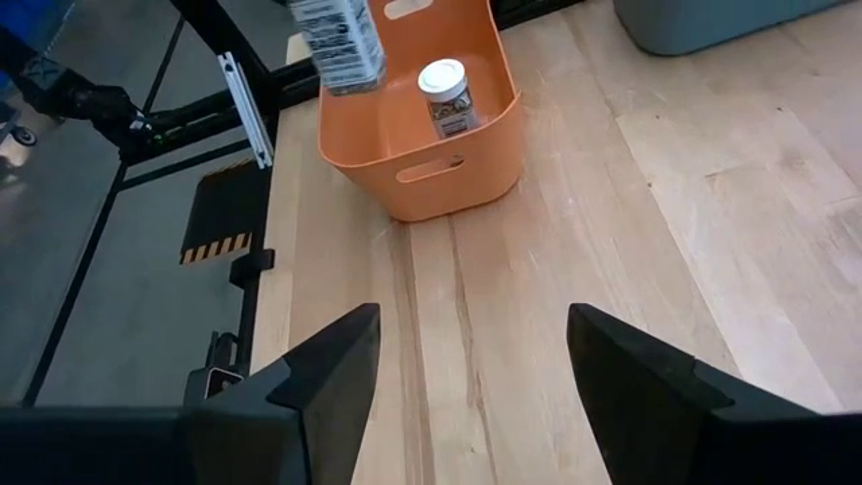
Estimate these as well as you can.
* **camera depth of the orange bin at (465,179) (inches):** 15.6
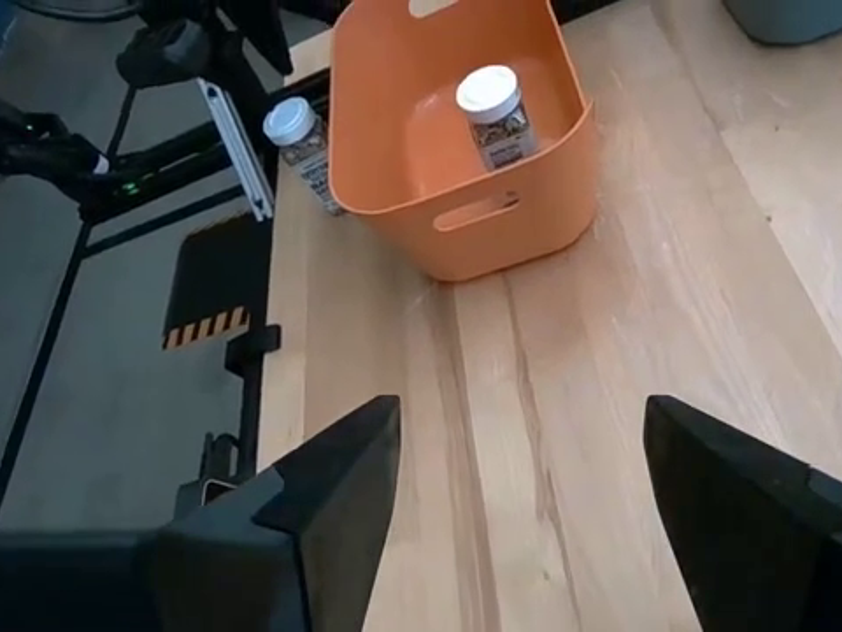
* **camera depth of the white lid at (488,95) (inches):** 15.5
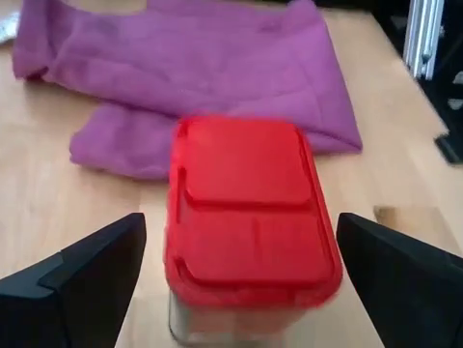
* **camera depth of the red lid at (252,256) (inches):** 3.2
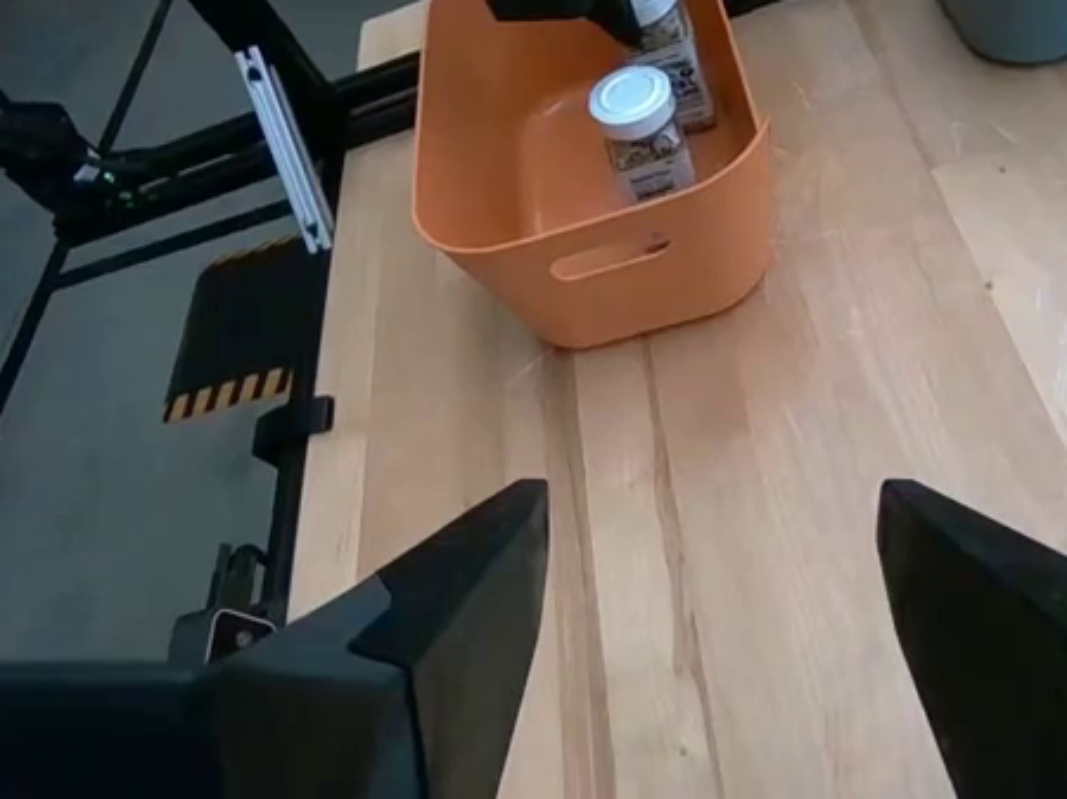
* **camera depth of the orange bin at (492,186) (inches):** 19.8
